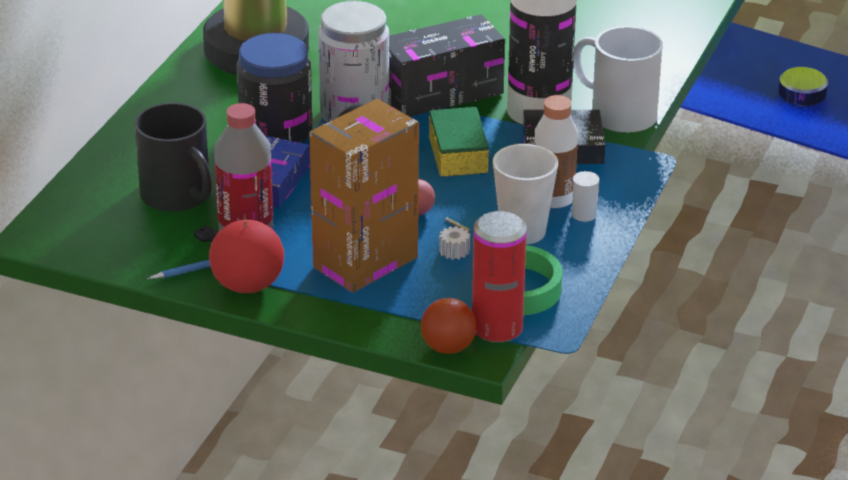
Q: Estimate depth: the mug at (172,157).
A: Relative to the camera, the mug at (172,157) sits at a depth of 2.66 meters.
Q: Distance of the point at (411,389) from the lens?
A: From the look of it, the point at (411,389) is 3.65 meters from the camera.
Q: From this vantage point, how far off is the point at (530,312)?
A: The camera sees the point at (530,312) at a depth of 2.55 meters.
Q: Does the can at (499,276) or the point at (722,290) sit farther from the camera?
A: For the can at (499,276) versus the point at (722,290), the deeper object is the point at (722,290).
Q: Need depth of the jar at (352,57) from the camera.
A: The range from the camera to the jar at (352,57) is 2.77 meters.
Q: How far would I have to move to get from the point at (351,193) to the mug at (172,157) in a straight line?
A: distance from the point at (351,193) to the mug at (172,157) is roughly 0.26 meters
